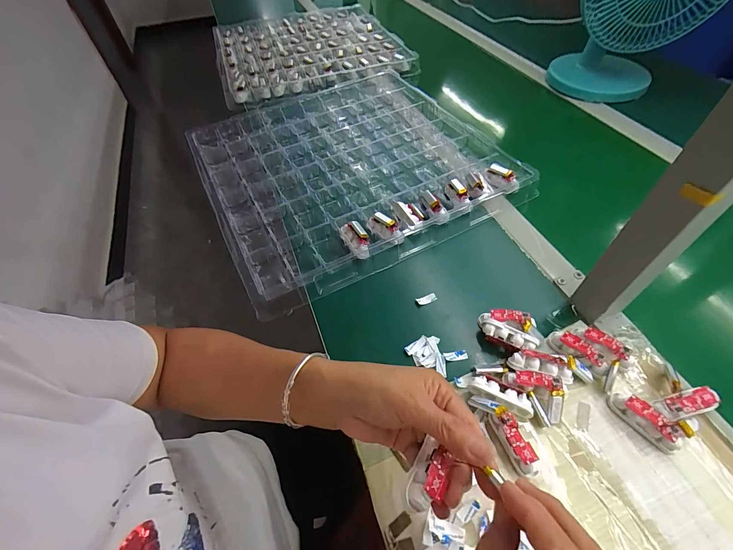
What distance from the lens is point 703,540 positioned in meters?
0.272

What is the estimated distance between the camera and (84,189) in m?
1.500

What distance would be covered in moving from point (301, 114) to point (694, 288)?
80.8 centimetres

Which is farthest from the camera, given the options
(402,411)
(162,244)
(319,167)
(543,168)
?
(162,244)

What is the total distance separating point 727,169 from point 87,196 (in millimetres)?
1981

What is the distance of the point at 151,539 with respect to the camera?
0.227m

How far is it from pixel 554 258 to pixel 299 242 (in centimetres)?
35.4

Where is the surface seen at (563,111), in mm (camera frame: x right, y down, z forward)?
(494, -409, 840)

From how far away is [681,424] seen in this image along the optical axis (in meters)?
0.306

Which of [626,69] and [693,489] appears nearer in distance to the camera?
[693,489]

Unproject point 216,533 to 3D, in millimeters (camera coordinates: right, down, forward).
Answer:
(-142, 245, 317)

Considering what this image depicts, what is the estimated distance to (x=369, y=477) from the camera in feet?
1.028

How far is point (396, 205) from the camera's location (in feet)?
1.656

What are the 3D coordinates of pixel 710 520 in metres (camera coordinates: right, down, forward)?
(0.286, 0.205, 0.279)

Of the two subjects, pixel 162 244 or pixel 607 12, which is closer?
pixel 607 12

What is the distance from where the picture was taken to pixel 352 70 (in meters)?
0.786

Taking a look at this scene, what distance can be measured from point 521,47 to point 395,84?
564mm

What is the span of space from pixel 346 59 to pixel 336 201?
0.482 metres

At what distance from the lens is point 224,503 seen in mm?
346

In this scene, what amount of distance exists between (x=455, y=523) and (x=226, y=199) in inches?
21.24

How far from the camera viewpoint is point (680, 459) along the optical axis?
30.5 cm

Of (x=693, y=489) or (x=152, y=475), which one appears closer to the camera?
(x=152, y=475)

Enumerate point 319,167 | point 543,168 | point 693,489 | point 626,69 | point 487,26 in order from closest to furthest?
1. point 693,489
2. point 319,167
3. point 626,69
4. point 487,26
5. point 543,168
